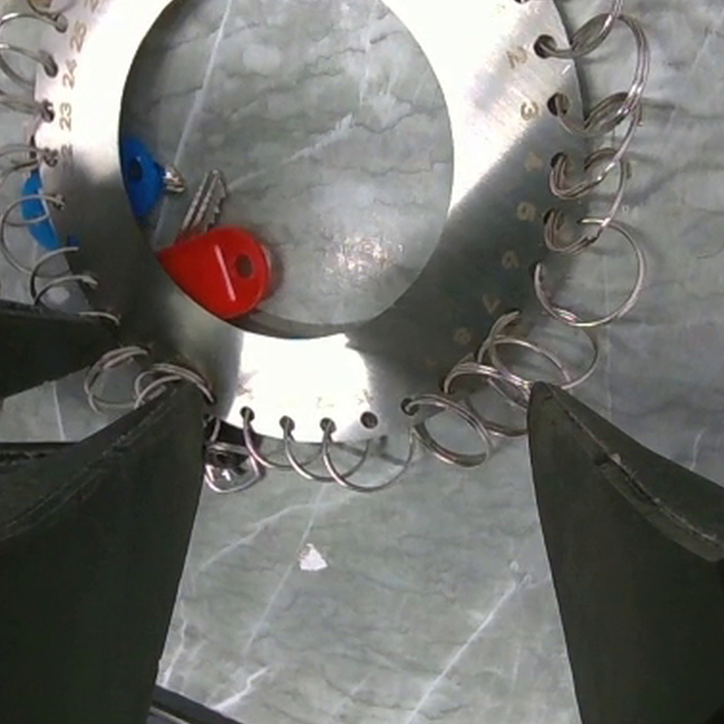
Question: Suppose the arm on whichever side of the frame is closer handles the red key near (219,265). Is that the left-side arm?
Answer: Yes.

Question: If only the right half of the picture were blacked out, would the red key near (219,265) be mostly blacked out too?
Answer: No.

